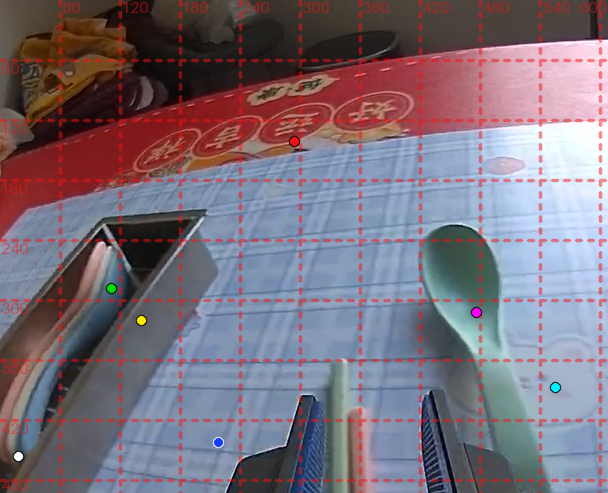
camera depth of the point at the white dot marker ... 23.0 cm
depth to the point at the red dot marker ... 44.7 cm
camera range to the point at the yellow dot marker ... 25.5 cm
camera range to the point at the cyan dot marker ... 18.6 cm
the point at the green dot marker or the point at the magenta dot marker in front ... the point at the magenta dot marker
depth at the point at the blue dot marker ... 21.8 cm
